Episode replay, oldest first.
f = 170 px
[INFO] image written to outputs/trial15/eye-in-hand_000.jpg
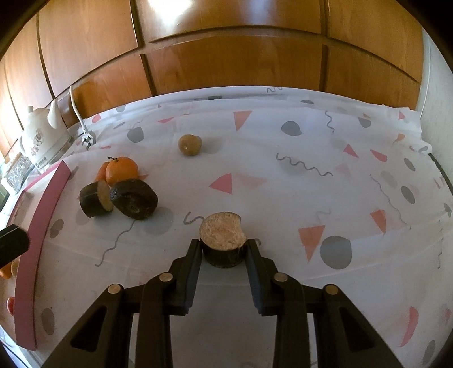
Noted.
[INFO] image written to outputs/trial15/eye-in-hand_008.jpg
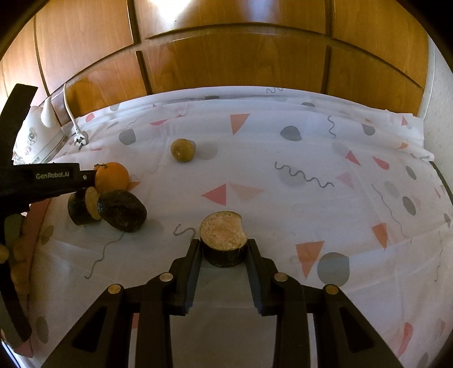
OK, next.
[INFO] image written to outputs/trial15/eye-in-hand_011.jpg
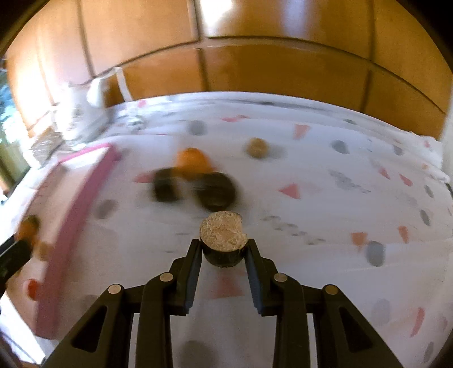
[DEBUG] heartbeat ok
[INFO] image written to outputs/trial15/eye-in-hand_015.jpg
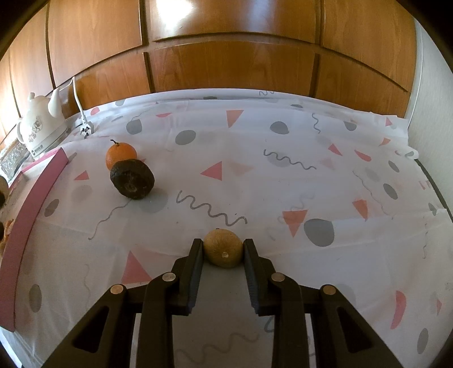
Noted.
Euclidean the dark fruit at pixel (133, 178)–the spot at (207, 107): 0.225 meters
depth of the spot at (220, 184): 0.170 meters
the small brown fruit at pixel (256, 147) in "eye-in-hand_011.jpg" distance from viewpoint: 0.212 meters
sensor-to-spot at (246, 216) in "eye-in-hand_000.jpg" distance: 0.142 meters
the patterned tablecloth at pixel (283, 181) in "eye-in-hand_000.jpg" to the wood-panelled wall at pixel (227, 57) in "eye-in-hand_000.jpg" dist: 0.293 meters
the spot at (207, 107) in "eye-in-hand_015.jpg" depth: 0.297 meters
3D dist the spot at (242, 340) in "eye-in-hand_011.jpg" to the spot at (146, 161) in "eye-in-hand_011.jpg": 0.241 meters
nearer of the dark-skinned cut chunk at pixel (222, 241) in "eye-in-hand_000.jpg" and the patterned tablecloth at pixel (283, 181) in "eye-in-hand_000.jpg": The dark-skinned cut chunk
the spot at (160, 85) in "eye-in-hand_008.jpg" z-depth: 0.306 meters
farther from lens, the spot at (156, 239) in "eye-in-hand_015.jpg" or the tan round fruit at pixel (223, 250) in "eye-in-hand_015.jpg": The spot at (156, 239) in "eye-in-hand_015.jpg"
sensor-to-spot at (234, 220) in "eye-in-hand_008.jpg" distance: 0.116 meters
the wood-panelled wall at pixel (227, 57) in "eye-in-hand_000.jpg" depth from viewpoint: 0.269 meters
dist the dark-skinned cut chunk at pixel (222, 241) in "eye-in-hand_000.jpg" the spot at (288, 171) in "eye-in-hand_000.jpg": 0.109 meters
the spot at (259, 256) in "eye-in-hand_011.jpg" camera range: 0.096 meters
